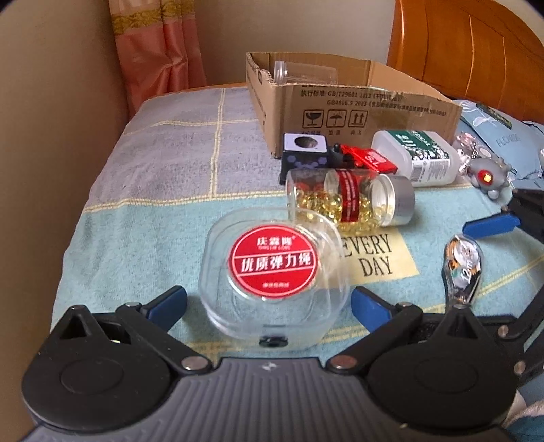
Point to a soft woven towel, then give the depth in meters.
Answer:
(163, 190), 0.215 meters

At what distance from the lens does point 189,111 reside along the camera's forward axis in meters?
0.33

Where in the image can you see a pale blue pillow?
[503,136]

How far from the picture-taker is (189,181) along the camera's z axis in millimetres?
226

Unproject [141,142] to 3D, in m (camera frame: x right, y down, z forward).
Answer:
(-0.158, -0.105, 0.272)

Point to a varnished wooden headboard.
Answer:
(469,51)

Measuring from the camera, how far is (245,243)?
131 millimetres

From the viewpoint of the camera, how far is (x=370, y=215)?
16.3 centimetres

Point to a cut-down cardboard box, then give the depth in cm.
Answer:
[357, 116], 22.3 cm

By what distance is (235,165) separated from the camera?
24.4 cm

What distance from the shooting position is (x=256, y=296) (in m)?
0.11

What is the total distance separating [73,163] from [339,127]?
1.739 feet

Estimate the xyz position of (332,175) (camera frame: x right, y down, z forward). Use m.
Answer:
(0.041, -0.035, 0.162)

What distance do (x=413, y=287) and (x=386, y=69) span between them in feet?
1.33

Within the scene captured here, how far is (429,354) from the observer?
54 mm

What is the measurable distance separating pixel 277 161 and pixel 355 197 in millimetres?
110

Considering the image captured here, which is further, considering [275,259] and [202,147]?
[202,147]

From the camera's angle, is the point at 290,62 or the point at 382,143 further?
the point at 290,62

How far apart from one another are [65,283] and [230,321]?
0.15 meters

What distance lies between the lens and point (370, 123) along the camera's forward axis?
0.23m

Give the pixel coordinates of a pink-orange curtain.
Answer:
(156, 51)

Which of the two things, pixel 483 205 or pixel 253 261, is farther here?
pixel 483 205

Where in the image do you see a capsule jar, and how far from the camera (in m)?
[350, 201], 0.158 m
